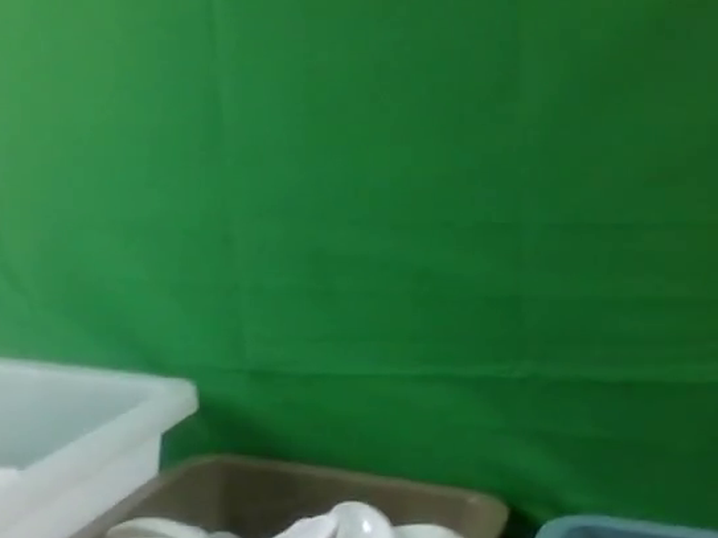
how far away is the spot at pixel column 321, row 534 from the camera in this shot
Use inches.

26.3 in.

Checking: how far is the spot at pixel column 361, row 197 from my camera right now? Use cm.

75.6 cm.

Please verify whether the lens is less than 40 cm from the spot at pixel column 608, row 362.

No.

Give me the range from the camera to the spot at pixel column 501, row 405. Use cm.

75.5 cm.

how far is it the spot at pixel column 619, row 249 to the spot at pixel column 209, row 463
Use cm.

30.3 cm.

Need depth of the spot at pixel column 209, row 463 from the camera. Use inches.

31.5 in.

